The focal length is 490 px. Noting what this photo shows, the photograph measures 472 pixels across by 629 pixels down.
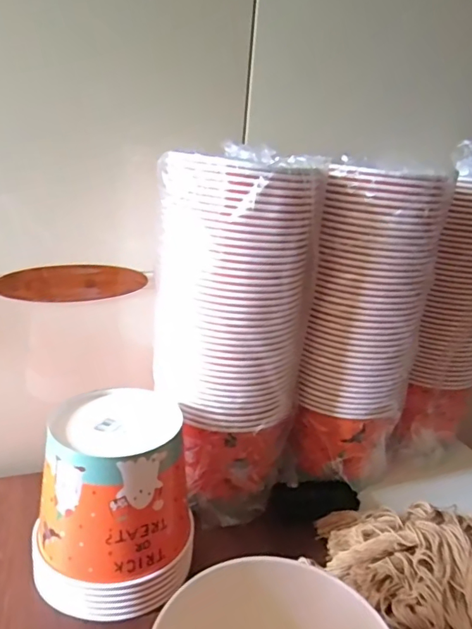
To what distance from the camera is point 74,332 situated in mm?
715

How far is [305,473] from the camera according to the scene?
688 mm

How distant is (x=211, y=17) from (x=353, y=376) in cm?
48.9

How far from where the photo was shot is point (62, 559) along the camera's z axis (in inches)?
18.41

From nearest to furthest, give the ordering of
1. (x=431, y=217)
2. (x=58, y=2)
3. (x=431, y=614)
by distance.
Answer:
(x=431, y=614) → (x=431, y=217) → (x=58, y=2)

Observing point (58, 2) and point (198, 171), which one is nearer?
point (198, 171)

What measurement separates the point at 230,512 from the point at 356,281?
0.32m

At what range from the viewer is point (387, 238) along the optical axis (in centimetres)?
53.7

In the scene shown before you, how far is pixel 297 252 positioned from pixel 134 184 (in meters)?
0.31

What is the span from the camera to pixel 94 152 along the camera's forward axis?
0.68 meters

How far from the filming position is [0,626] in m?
0.46

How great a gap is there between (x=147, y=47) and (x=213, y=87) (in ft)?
0.32

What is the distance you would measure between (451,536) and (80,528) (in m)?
0.39

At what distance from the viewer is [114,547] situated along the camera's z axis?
1.498 feet

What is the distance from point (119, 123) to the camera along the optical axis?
0.68 m

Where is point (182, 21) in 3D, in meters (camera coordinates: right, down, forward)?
(-0.069, -0.377, 0.626)

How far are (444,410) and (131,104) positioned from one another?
2.090ft

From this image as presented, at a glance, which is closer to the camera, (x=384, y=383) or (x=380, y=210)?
(x=380, y=210)

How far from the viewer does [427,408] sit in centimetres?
73.4

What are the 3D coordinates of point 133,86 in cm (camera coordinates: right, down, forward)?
(-13.9, -30.9, 66.0)

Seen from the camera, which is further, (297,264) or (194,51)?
(194,51)

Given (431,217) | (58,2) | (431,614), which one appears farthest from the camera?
(58,2)

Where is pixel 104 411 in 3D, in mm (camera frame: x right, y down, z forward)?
(-141, 103, 521)
